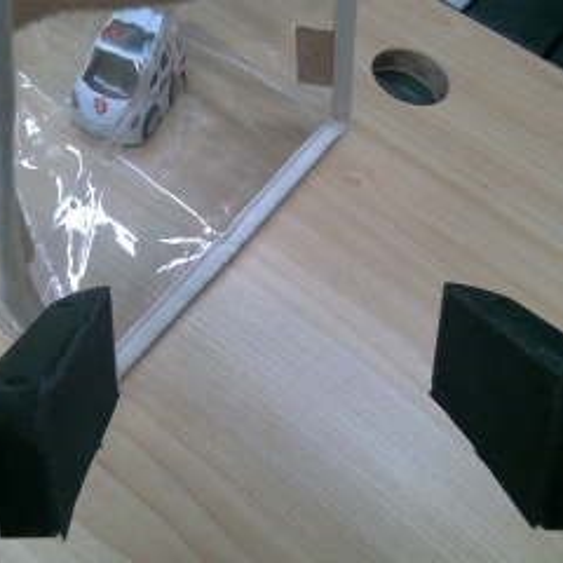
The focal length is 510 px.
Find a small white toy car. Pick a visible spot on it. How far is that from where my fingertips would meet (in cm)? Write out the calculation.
Where the fingertips would meet: at (273, 320), depth ≈ 11.2 cm
Small white toy car: at (139, 41), depth ≈ 23.5 cm
Ahead = object depth - fingertip depth = 23.5 - 11.2 = 12.3 cm
Right of the fingertips ≈ -5.2 cm
Down from the fingertips ≈ -12.0 cm
Straight-line distance = √(ahead² + right² + down²) = √(12.3² + (-5.2)² + (-12.0)²) = 18.0 cm
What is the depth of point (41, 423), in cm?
6.6
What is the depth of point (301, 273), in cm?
23.7
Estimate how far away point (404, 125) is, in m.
0.290
